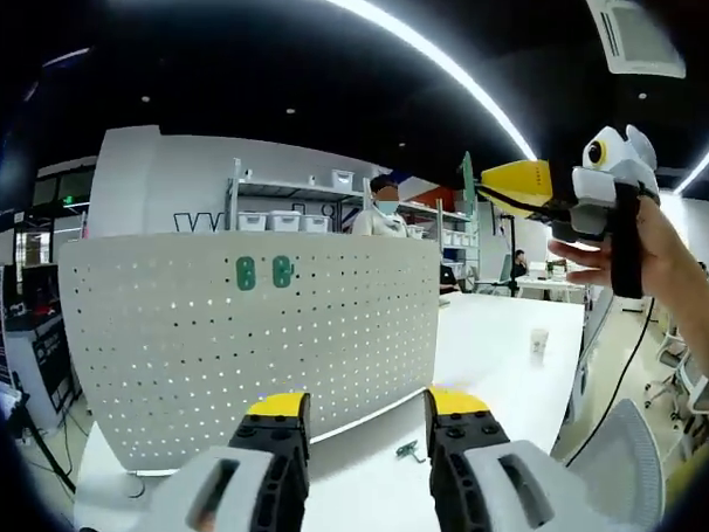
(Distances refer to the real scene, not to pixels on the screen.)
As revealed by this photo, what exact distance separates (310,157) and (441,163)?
2251 millimetres

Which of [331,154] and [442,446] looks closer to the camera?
[442,446]

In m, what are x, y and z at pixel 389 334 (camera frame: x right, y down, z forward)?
(0.066, 0.133, 0.462)

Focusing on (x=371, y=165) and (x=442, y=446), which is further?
(x=371, y=165)

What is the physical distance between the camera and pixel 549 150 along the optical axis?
2.76m

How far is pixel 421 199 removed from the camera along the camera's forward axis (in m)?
4.54

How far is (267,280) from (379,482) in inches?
13.58

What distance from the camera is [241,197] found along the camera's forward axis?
8.309ft

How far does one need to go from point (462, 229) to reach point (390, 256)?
4.97 m

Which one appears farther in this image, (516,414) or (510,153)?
(510,153)

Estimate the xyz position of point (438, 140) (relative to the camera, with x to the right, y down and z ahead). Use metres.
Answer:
(1.192, -1.835, 3.126)

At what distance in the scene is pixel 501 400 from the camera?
43.8 centimetres

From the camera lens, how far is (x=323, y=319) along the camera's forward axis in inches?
14.77

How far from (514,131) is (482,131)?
60.8 centimetres

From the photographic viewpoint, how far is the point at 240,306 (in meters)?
0.30

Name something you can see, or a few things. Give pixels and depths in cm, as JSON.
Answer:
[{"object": "white perforated board", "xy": [255, 342], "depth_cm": 31.2}, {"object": "paper cup", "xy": [538, 339], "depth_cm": 63.2}, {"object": "white table", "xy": [501, 365], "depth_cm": 61.7}, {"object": "person", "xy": [385, 213], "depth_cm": 183.3}]

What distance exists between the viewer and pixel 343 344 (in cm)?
39.8

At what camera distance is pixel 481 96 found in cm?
168.5
